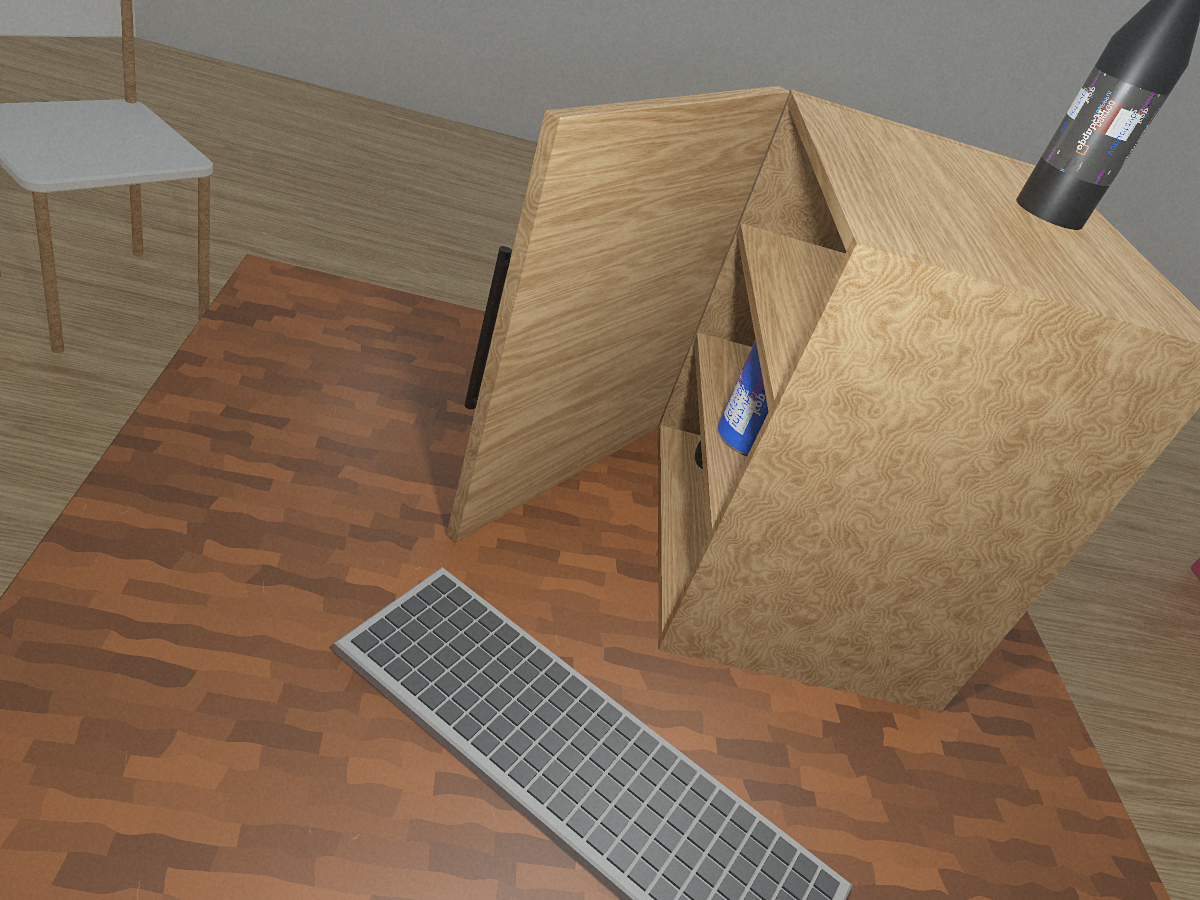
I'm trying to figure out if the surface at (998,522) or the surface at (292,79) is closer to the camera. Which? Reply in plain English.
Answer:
the surface at (998,522)
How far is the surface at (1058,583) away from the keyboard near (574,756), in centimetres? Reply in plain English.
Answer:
Straight line: 237.2 centimeters.
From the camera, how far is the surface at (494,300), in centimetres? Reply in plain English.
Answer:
The camera is 75.2 centimeters from the surface at (494,300).
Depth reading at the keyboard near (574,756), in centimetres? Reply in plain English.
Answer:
Around 70.1 centimeters.
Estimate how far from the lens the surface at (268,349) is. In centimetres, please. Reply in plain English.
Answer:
About 102.5 centimeters.
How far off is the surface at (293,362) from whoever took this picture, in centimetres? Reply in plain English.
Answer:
The camera is 101.9 centimeters from the surface at (293,362).
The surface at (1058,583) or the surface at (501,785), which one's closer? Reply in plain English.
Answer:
The surface at (501,785), it seems.
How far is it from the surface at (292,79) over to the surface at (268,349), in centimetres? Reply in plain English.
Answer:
It comes to 356.5 centimeters.
